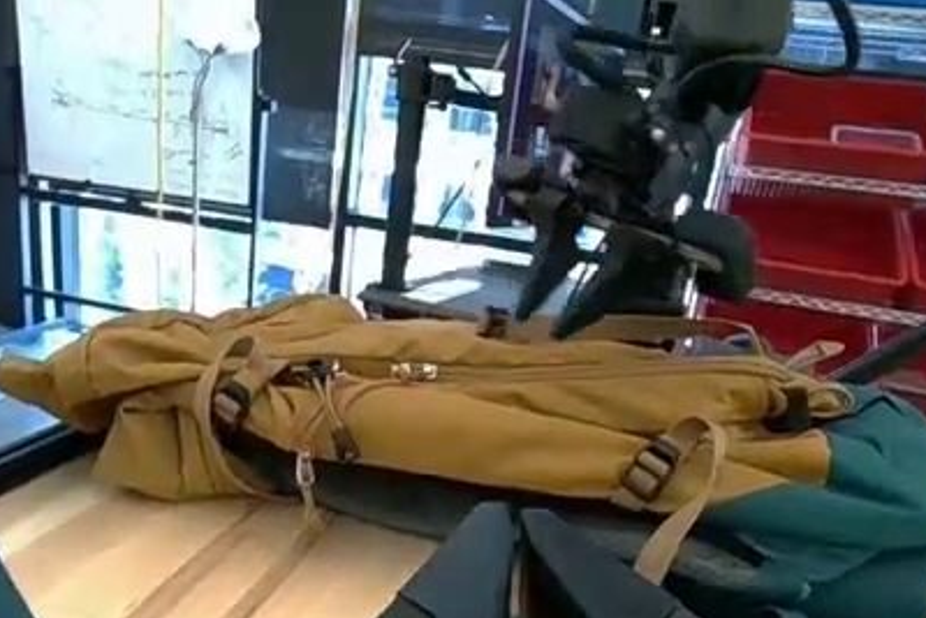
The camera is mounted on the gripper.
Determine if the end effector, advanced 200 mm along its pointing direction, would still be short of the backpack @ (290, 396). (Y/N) Y.
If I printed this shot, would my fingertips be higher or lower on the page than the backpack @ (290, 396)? The fingertips are lower in the shot.
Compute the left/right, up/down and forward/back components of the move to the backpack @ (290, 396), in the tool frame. Move 101 mm left, 83 mm down and 320 mm forward.
